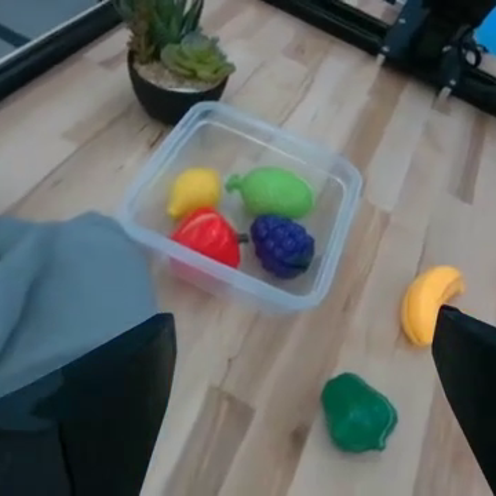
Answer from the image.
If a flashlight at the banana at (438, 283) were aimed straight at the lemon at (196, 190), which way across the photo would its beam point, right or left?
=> left
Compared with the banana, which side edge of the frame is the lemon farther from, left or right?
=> right
